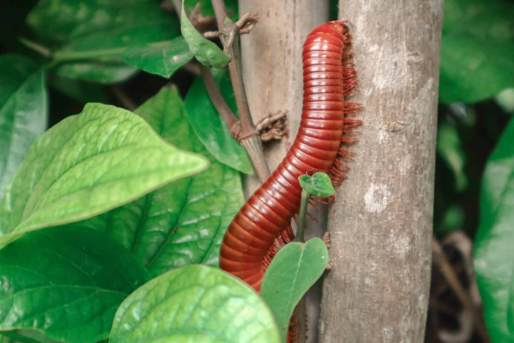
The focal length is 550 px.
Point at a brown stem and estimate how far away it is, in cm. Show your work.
Pixel: (219, 101)
Edges: (200, 65), (237, 137)
Apparent size = sqrt((237 - 200)**2 + (137 - 65)**2) = 81 px
Real size ~ 3.0 cm
Distance from the camera = focal length * real size / apparent size = 550 * 3.0 / 81 = 20.4 cm
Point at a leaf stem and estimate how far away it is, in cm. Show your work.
Pixel: (302, 216)
Edges: (298, 241), (306, 189)
Apparent size = sqrt((306 - 298)**2 + (241 - 189)**2) = 53 px
Real size ~ 1.6 cm
Distance from the camera = focal length * real size / apparent size = 550 * 1.6 / 53 = 16.6 cm
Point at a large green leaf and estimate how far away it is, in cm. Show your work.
Pixel: (178, 202)
Edges: (167, 270), (177, 91)
Apparent size = sqrt((177 - 167)**2 + (270 - 91)**2) = 179 px
Real size ~ 6.4 cm
Distance from the camera = focal length * real size / apparent size = 550 * 6.4 / 179 = 19.7 cm
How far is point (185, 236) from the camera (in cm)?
19.5
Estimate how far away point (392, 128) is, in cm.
16.9
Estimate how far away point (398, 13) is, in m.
0.166
